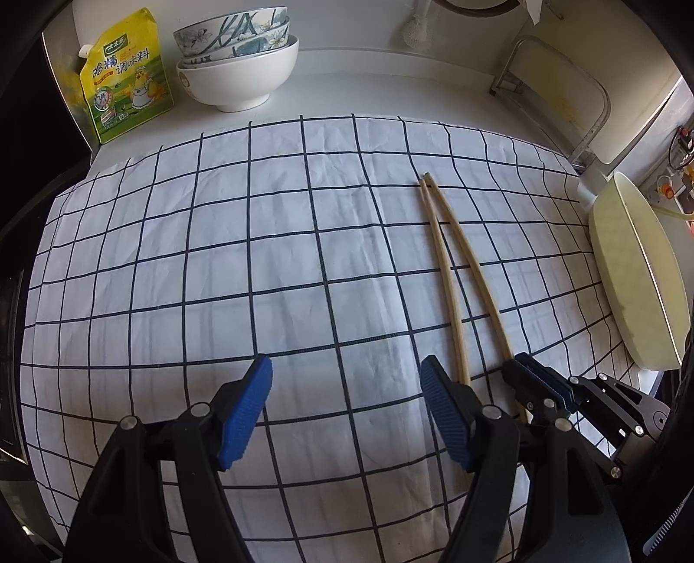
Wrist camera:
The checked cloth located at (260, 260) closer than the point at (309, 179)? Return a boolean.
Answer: true
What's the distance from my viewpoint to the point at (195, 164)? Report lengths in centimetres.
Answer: 19 centimetres
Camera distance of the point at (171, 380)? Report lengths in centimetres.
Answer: 13 centimetres
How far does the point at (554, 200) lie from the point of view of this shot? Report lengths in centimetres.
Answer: 24 centimetres
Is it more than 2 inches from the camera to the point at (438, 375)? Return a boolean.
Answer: true
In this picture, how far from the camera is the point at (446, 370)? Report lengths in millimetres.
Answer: 152 millimetres
